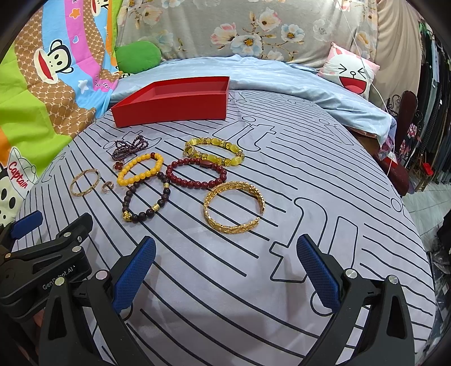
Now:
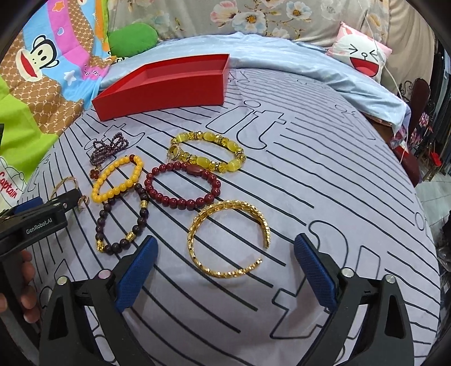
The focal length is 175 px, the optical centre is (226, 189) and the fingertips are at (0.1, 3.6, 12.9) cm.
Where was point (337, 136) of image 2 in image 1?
[318, 142]
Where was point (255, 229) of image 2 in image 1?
[253, 202]
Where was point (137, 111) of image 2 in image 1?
[152, 121]
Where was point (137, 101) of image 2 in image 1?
[152, 113]
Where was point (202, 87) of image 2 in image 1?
[207, 104]
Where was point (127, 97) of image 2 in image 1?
[142, 108]
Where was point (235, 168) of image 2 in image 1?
[237, 162]
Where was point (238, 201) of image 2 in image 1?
[240, 182]
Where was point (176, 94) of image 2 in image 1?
[186, 109]
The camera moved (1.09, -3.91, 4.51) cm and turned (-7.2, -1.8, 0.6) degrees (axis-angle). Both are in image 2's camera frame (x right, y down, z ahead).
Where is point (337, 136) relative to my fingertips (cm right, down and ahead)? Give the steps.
In image 1: (318, 142)
Lens distortion: too large to triangulate
Estimated depth ≈ 19.5 cm
Right of the camera ≈ 15.1 cm
Down from the camera ≈ -7.2 cm
From the fingertips = (right, down, depth) − fingertips = (15.1, -7.2, 19.5) − (0.1, 3.6, 12.9) = (15.0, -10.8, 6.6) cm
If I closed now, would that point be between the fingertips? no
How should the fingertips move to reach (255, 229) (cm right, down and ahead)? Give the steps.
In image 1: (253, 202)
Lens distortion: small
Without the rotation = (253, 202) rotated by (7.2, 1.8, -0.6) degrees = (259, 180)
Shift in y = 180 − 229 = -49 px
Pixels from centre = 180 − 189 = -9 px
Depth = (focal length × move down − pixels from centre × move ahead) ÷ shift = (175 × (-3.91) − (-9) × 4.51) ÷ (-49) = (-684.25 − (-40.59)) ÷ (-49) = -643.66 ÷ (-49) = 13.1 cm
Right of the camera = (x − centre x) × depth ÷ focal length = (255 − 226) × 13.1 ÷ 175 = 2.2 cm
Down from the camera = (y − centre y) × depth ÷ focal length = (229 − 189) × 13.1 ÷ 175 = 3.0 cm
From the fingertips = (right, down, depth) − fingertips = (2.2, 3.0, 13.1) − (0.1, 3.6, 12.9) = (2.1, -0.6, 0.2) cm
If I closed now, would that point be between the fingertips? maybe
